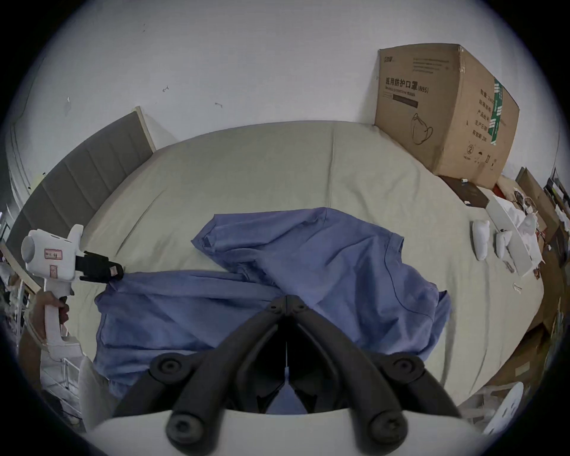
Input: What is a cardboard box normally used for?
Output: It is normally used for storing or shipping things.
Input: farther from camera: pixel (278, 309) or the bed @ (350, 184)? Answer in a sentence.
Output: The bed @ (350, 184) is farther.
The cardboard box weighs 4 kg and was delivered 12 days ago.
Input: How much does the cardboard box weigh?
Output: The cardboard box weighs 4 kg.
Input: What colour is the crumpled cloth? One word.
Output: Blue
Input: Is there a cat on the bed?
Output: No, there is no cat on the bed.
